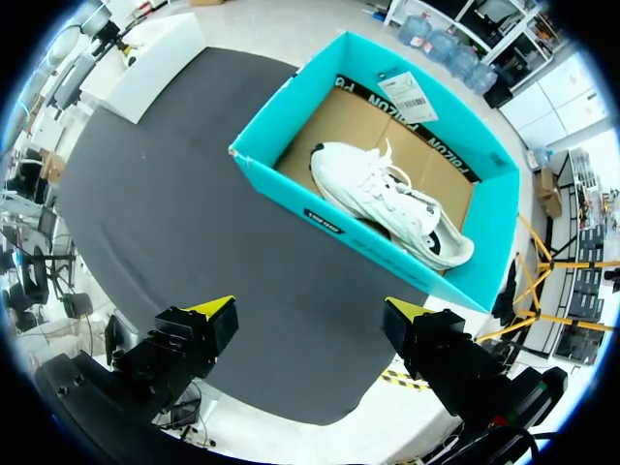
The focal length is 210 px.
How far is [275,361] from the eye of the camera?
318 millimetres

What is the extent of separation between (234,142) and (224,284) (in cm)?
24.1

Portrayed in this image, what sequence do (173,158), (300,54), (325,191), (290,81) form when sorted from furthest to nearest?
(300,54) > (173,158) > (325,191) > (290,81)

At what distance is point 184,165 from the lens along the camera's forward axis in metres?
0.334

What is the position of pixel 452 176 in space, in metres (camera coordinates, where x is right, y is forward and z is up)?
(0.315, 0.364, 0.113)

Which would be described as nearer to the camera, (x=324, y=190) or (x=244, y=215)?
(x=324, y=190)

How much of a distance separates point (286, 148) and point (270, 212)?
11.8 cm

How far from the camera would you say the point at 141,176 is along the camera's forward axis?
0.324 m

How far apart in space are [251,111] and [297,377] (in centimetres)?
52.9

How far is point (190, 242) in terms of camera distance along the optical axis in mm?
324

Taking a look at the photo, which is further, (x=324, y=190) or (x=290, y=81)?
(x=324, y=190)

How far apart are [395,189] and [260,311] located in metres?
0.290

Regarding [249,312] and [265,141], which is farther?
[249,312]

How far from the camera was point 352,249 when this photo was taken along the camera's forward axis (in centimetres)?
34.4

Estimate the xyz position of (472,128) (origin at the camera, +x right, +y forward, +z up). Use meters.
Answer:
(0.287, 0.246, 0.176)

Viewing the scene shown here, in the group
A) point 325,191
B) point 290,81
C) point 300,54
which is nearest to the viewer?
point 290,81

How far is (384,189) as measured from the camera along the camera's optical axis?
9.86 inches

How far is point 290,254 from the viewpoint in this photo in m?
0.337

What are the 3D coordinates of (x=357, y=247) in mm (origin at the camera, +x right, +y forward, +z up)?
(73, 307, -30)

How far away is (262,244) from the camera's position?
0.334 metres

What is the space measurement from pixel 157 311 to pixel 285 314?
27.0 cm

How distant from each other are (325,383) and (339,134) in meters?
0.484

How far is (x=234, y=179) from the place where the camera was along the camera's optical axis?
34.0 cm
